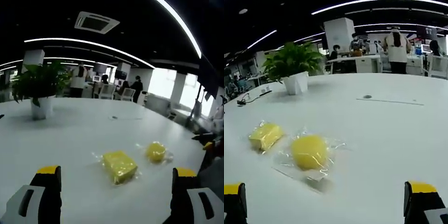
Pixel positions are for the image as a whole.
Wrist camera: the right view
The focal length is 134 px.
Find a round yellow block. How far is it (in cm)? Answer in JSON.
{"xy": [310, 152], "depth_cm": 26.2}
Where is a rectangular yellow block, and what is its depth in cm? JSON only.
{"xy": [265, 134], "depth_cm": 35.9}
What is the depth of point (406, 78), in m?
0.81
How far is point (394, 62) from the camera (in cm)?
213.5
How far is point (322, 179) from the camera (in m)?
0.24
